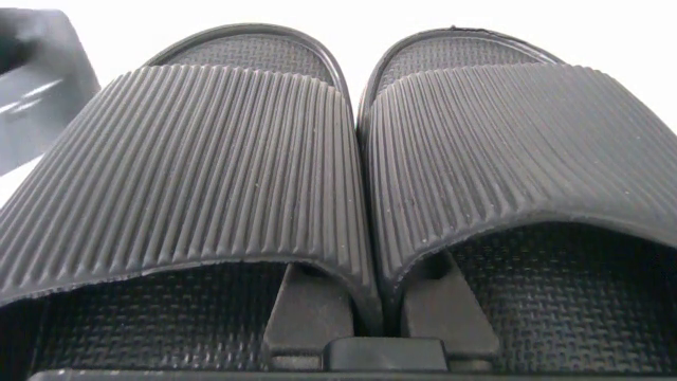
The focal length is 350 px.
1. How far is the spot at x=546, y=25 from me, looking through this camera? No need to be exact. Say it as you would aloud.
Three hundred fourteen millimetres.
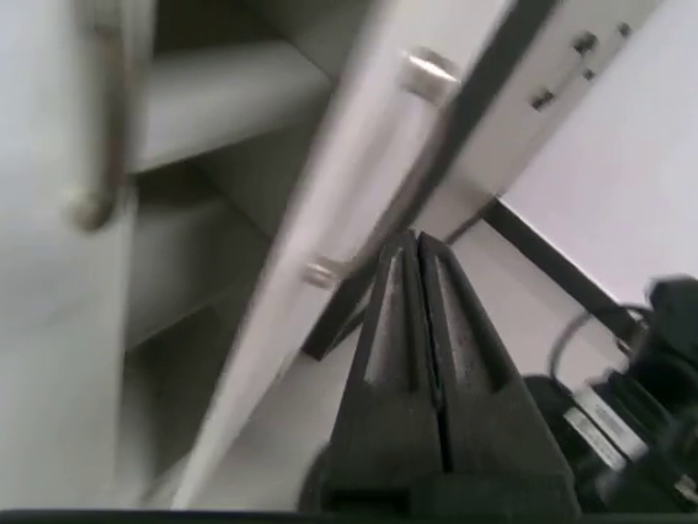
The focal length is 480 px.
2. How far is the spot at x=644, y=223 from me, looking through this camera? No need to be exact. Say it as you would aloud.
One thousand thirty-five millimetres.
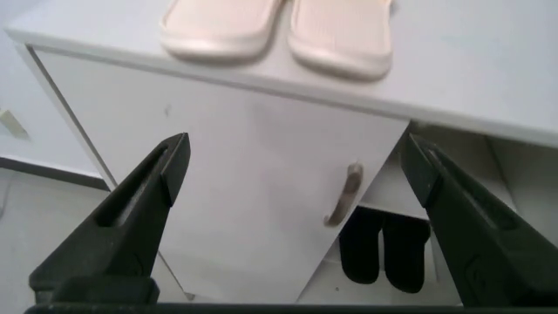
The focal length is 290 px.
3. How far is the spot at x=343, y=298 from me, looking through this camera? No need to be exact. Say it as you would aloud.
Six hundred sixty-six millimetres.
